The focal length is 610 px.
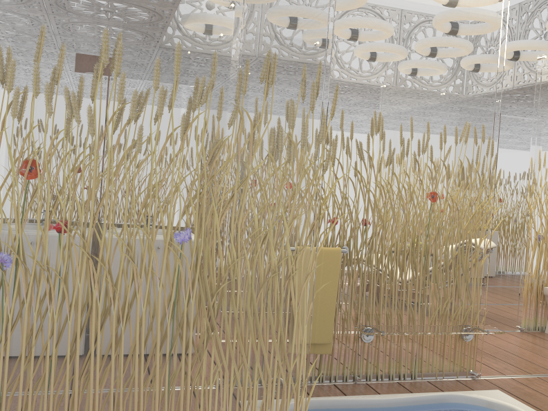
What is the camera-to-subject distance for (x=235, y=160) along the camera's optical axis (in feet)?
7.58

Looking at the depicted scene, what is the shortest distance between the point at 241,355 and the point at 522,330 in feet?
13.7

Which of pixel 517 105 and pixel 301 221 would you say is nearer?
pixel 301 221

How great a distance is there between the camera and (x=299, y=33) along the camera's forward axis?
2.35m

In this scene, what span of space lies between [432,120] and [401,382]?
1709 millimetres

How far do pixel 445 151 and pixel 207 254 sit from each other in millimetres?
2207

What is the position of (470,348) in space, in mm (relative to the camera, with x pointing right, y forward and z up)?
(1316, 4082, -958)

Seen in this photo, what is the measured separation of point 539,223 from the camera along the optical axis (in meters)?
5.66

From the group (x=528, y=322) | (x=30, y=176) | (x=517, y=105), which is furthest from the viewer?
(x=517, y=105)

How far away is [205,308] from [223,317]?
0.08 meters

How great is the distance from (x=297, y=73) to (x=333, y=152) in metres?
0.35

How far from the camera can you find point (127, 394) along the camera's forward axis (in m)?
2.25

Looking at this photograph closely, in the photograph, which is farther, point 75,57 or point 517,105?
point 517,105

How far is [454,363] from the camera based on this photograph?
4053 mm

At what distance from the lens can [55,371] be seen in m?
2.18

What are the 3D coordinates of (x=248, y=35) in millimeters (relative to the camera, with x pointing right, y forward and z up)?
(-95, 2298, 638)

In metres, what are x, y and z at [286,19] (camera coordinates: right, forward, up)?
(0.05, 2.33, 0.71)

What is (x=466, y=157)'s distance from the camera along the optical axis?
400 centimetres

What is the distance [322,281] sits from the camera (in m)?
3.68

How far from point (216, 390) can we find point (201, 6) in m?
1.43

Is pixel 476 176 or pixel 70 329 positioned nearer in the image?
pixel 70 329

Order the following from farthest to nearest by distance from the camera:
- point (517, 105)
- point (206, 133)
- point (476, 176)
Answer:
point (517, 105) > point (476, 176) > point (206, 133)

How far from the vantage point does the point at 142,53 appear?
7.21ft
